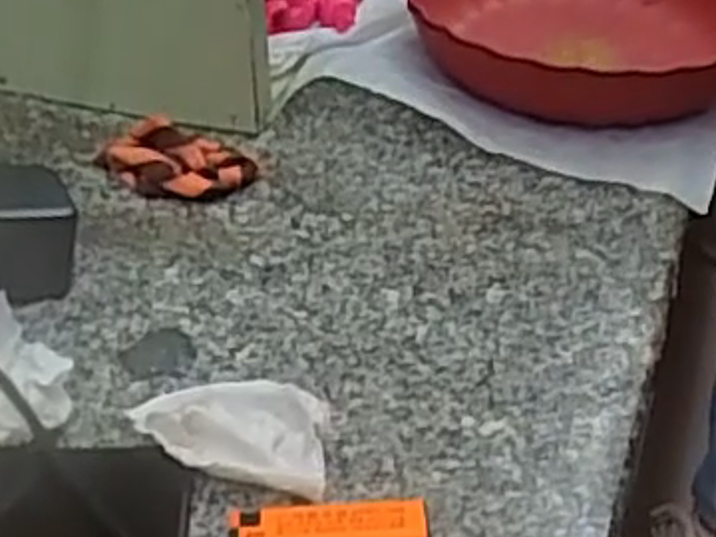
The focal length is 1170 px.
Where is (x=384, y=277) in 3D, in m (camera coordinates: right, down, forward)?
(0.015, 0.005, 0.634)

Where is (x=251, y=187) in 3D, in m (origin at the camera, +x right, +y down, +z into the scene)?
(-0.061, -0.047, 0.703)

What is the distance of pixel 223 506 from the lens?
0.50 meters

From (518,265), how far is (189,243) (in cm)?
18.1

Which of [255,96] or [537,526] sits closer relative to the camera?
[537,526]

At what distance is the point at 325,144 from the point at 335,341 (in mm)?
195

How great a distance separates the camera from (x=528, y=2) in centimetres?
90.1

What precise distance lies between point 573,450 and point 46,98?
436 mm

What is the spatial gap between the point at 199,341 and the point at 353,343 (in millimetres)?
75

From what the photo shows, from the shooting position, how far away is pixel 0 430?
50.0 centimetres

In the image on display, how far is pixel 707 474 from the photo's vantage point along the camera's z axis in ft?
4.23

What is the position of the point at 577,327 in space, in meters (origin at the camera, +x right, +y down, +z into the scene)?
(0.115, 0.030, 0.605)

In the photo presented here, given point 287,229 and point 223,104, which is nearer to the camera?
point 287,229

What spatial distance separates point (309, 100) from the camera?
0.78 m

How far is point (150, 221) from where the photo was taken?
0.68 m

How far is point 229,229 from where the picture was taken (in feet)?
2.20

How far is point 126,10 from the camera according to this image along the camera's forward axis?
2.354 feet

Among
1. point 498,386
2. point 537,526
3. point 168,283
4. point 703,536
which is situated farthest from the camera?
point 703,536

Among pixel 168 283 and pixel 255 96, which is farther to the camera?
pixel 255 96

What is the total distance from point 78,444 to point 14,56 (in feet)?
1.05

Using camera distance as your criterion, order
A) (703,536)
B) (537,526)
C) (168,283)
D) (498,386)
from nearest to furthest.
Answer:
(537,526) < (498,386) < (168,283) < (703,536)

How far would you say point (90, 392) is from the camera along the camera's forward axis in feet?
1.85

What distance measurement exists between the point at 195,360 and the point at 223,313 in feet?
0.13
